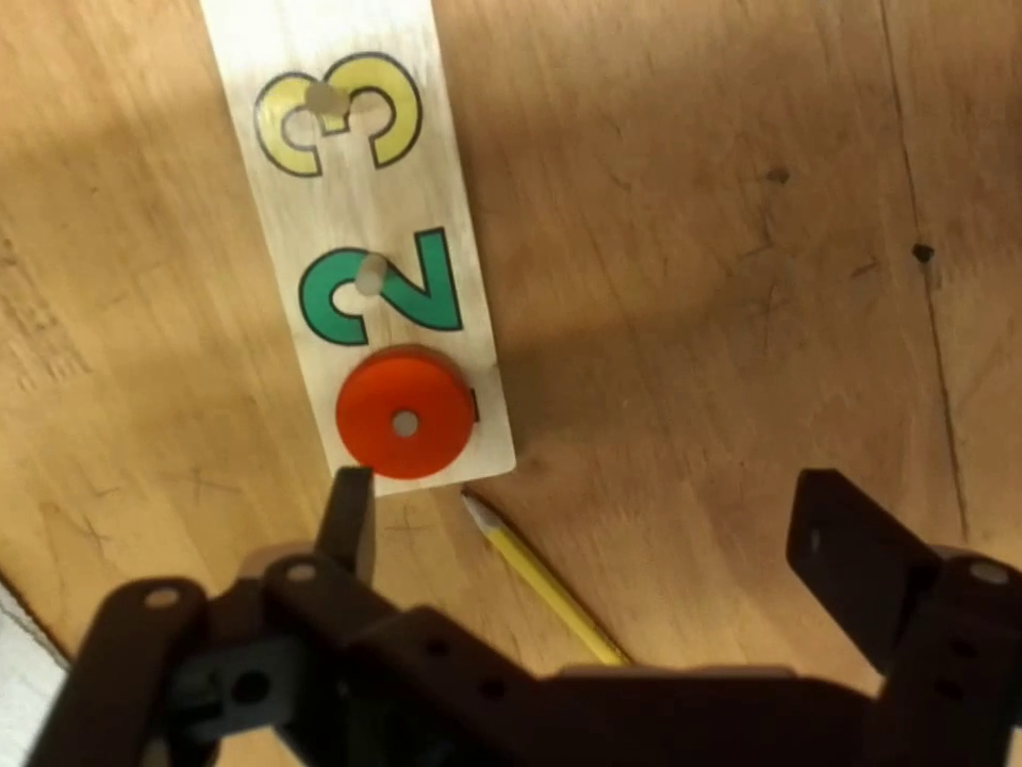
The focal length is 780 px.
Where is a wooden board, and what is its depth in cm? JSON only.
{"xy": [349, 202], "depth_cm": 19.9}
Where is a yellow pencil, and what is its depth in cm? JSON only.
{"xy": [547, 589], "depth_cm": 24.4}
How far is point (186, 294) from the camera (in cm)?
21.8
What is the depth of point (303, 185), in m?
0.20
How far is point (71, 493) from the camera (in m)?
0.24
